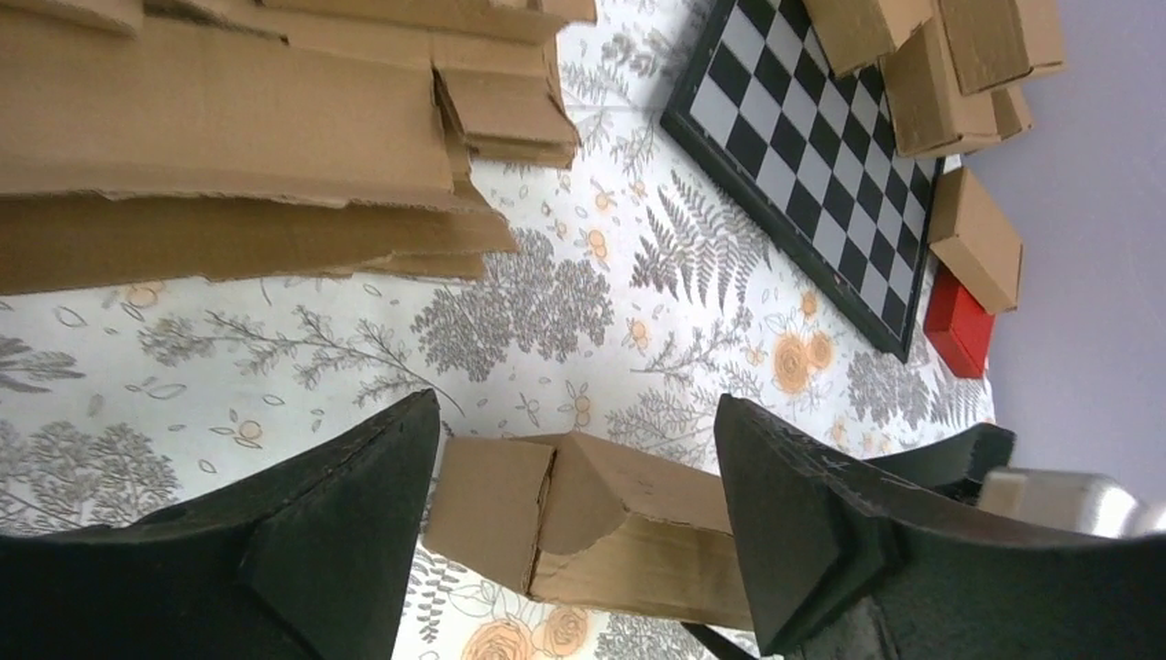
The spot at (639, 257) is 0 in above the tabletop.
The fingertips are 6 in off the tabletop.
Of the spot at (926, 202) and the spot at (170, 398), the spot at (926, 202) is higher.
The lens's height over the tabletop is 11 in.
